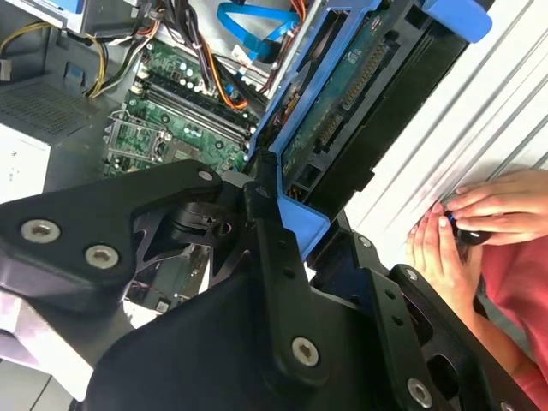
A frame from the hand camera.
Q: Tell me the distance between the camera and the disk at (x=342, y=111). Tell me briefly.
A: Estimated at 0.11 m.
Q: the depth at the spot at (x=125, y=138)? Tell me briefly.
A: Approximately 0.44 m.
Q: Depth reading at the spot at (x=101, y=317)? Tell me briefly.
A: About 0.07 m from the camera.
